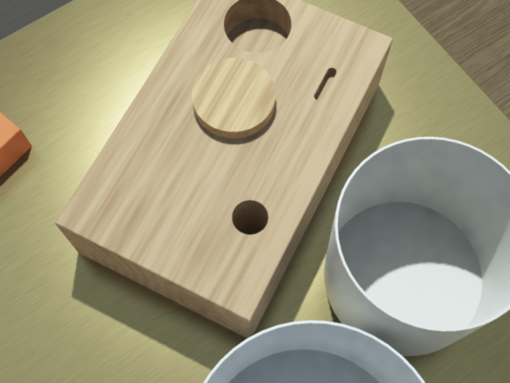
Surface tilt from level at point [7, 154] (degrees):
90
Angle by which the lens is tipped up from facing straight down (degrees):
21
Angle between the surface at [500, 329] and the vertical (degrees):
90
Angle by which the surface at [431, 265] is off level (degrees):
0
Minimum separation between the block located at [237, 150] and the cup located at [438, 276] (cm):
1.5
